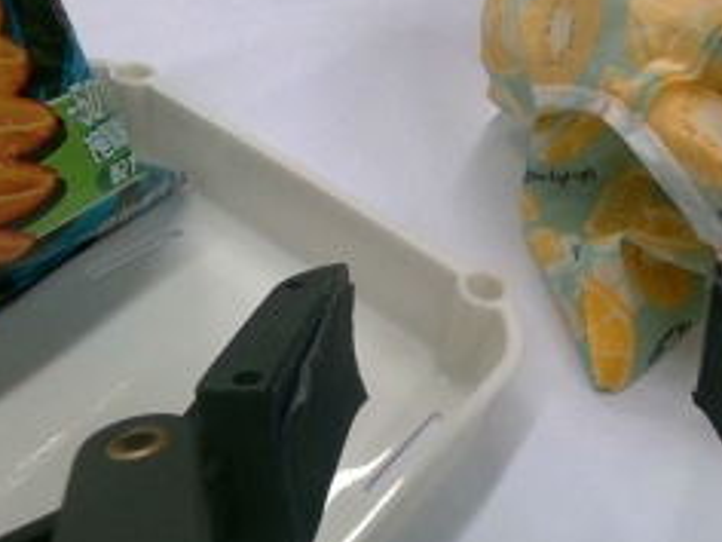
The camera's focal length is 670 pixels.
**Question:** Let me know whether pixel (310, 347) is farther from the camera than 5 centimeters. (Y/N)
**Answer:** Y

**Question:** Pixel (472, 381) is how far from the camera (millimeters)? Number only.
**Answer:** 210

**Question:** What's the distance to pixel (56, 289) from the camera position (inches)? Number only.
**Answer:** 9.1

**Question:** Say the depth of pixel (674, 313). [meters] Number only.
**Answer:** 0.232

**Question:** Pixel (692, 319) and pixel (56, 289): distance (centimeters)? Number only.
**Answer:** 22.7

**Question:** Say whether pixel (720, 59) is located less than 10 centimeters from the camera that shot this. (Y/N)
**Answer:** N

